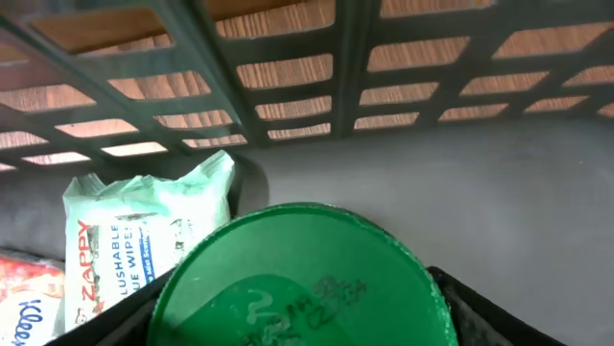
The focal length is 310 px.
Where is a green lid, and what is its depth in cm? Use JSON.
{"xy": [298, 259], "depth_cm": 6.7}
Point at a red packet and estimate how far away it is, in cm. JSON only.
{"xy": [23, 308], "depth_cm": 12.9}
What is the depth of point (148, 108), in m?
0.098
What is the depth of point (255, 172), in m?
0.154
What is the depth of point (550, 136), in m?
0.147
